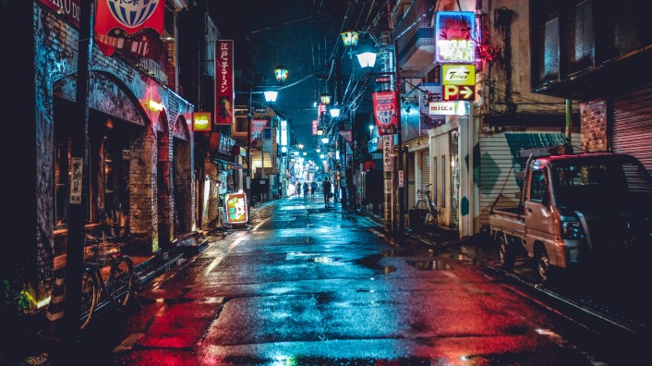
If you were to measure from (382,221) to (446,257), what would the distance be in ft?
39.9

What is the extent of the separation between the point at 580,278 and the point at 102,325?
372 inches

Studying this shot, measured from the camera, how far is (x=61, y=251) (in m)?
11.6

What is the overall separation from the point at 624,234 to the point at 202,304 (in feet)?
25.1

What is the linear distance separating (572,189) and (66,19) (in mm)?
10578

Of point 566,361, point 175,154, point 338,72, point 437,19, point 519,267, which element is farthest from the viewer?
point 338,72

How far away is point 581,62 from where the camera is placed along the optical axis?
11.0 metres

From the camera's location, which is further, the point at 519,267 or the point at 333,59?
the point at 333,59

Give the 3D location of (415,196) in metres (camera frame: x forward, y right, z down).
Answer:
(31.60, 5.95, 0.90)

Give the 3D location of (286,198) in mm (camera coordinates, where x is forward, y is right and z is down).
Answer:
(75078, -6250, 2428)

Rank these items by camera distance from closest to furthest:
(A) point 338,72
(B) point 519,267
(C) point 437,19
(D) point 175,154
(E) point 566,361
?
(E) point 566,361, (B) point 519,267, (C) point 437,19, (D) point 175,154, (A) point 338,72

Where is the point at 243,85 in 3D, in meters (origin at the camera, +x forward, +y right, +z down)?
(43.90, -7.69, -9.05)

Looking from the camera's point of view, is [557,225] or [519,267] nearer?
[557,225]

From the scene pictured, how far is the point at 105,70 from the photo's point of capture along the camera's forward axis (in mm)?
11390

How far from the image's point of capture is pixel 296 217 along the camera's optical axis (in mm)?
30686

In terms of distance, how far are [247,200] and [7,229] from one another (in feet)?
59.6

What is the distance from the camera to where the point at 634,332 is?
21.6 feet

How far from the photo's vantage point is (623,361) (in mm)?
5591

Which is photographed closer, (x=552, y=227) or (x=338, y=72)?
(x=552, y=227)

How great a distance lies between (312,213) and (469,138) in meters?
18.5

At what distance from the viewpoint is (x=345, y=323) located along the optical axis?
727cm

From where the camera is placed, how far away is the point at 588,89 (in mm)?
12013

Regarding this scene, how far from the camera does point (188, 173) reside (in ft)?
66.2
